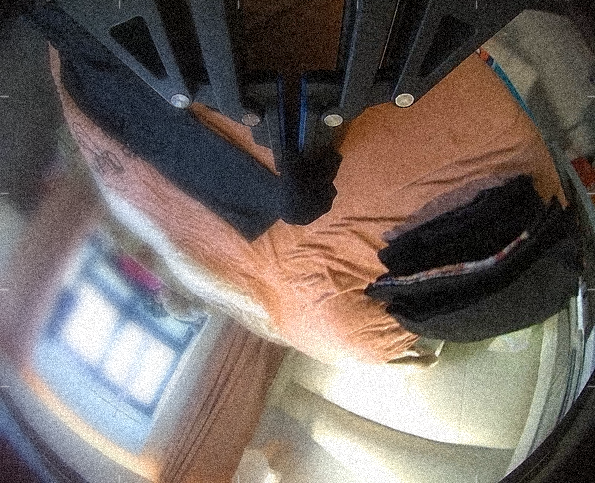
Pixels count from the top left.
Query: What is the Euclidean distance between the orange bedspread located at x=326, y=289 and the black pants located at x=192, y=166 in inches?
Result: about 17.4 in
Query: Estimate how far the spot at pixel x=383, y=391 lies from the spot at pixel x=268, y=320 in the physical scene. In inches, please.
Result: about 24.8 in
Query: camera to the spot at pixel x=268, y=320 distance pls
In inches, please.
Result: about 40.8 in
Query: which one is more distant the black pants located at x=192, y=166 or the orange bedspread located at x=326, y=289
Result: the orange bedspread
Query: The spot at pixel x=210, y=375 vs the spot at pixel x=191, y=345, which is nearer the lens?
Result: the spot at pixel x=210, y=375
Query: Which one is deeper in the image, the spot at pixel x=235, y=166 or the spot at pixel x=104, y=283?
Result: the spot at pixel x=104, y=283
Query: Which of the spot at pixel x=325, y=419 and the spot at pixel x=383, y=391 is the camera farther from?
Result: the spot at pixel x=325, y=419
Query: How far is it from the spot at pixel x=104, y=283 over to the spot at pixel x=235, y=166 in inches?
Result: about 102.3 in
